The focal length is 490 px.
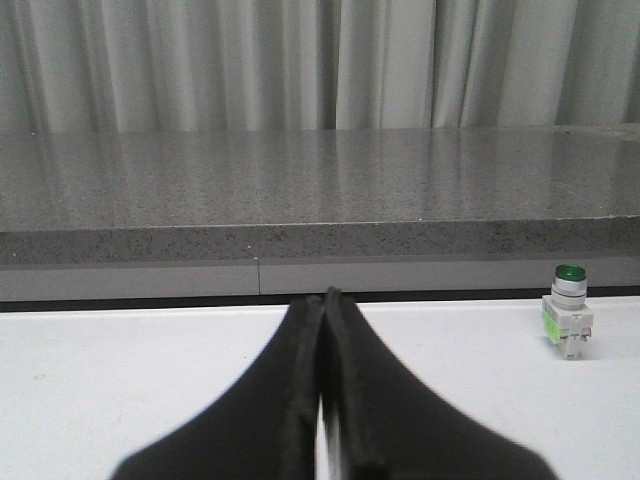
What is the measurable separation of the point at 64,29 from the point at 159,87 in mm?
219

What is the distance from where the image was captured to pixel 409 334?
1.607ft

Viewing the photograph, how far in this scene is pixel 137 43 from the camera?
1.064 m

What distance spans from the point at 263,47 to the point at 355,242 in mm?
683

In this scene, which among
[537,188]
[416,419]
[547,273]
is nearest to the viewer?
[416,419]

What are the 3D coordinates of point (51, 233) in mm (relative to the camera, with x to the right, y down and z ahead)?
(-279, 16, 512)

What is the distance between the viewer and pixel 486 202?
1.864ft

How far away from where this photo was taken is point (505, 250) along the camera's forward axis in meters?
0.525

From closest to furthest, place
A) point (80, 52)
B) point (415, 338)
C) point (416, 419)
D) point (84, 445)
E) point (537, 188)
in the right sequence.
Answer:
point (416, 419) < point (84, 445) < point (415, 338) < point (537, 188) < point (80, 52)

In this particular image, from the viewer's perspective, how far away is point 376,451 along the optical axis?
0.060 meters

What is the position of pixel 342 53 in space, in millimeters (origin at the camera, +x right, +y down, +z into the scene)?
(46, -349, 1046)

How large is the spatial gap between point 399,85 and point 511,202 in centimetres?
58.2

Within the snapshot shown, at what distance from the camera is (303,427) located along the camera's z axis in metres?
0.072

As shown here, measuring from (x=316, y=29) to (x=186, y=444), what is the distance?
1.057 meters

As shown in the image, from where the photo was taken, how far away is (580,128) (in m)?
1.012

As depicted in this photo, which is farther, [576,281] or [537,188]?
[537,188]

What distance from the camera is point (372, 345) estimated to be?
0.094 metres

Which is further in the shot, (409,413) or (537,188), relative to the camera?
(537,188)

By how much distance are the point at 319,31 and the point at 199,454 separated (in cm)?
106.2

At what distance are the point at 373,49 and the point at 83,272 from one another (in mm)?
786

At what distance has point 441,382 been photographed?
420 millimetres

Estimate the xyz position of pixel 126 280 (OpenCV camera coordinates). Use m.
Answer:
(-0.214, 0.069, 0.543)

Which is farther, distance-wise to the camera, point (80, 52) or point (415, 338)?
point (80, 52)
